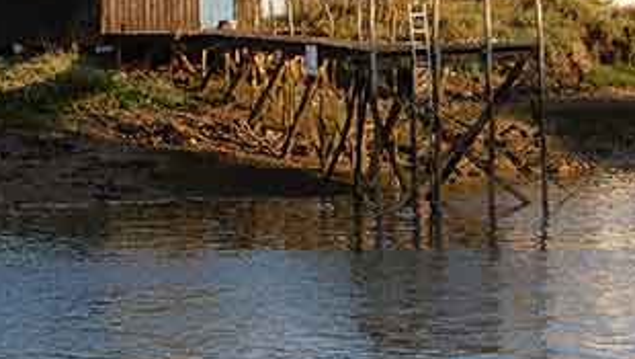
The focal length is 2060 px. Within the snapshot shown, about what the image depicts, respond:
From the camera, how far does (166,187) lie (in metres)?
40.3

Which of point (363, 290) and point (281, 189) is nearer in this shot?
point (363, 290)

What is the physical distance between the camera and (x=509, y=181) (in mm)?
42259

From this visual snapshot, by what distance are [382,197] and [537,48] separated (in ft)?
13.7

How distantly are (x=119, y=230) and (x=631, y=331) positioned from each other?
1173 centimetres

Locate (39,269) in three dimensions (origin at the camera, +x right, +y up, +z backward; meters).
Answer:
(-4.37, -1.42, -32.49)

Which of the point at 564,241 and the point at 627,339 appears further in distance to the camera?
the point at 564,241

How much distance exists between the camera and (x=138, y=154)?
42.0 metres

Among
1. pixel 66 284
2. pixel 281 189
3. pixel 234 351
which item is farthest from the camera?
pixel 281 189

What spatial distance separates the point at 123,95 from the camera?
148ft

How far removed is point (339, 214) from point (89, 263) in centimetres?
682

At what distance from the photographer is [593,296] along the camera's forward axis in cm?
3010

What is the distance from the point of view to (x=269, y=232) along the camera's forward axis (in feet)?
119

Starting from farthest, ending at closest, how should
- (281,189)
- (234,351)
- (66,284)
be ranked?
(281,189)
(66,284)
(234,351)

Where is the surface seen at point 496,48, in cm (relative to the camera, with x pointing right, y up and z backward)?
(341, 250, -3927)

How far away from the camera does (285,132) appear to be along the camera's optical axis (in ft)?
145

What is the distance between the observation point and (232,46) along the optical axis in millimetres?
44766

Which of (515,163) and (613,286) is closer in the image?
(613,286)

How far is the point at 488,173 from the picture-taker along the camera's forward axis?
39.0 metres

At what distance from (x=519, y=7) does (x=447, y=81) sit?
11007 mm

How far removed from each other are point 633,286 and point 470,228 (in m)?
6.15

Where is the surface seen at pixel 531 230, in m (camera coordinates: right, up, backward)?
(3.79, -0.91, -36.51)

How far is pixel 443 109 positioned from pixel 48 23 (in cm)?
1008
